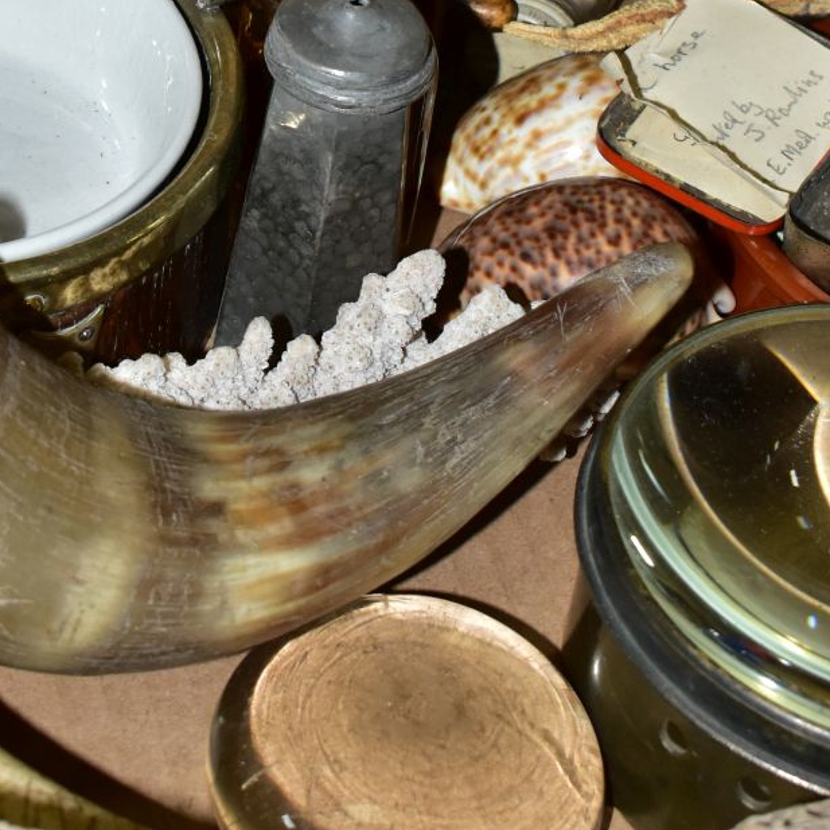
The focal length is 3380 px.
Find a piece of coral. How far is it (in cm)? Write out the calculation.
Position in the image: (332, 357)
Edge pixels: (96, 371), (507, 299)
Size in pixels = sqrt((507 - 96)^2 + (371 - 299)^2) = 417 px
Real size: about 9.0 cm
Depth = focal length * real size / size in pixels = 3380 * 9.0 / 417 = 72.9 cm
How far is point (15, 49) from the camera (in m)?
0.80
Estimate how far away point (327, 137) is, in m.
0.73
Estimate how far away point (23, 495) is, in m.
0.66
